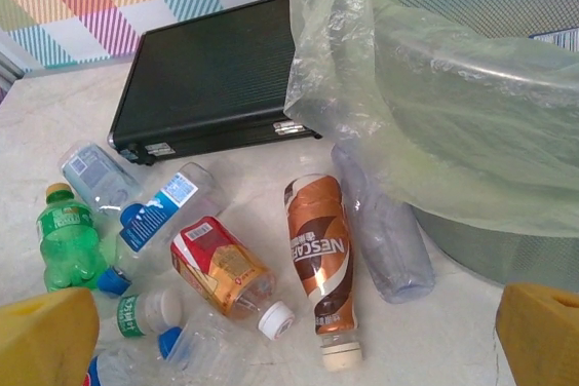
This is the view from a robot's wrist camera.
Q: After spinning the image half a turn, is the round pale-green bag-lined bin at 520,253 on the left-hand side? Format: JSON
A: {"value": "yes"}
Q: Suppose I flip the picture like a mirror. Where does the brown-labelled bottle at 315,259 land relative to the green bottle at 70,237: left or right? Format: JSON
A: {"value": "left"}
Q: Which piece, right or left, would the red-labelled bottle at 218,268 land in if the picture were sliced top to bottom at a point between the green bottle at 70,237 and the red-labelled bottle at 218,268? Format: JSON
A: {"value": "right"}
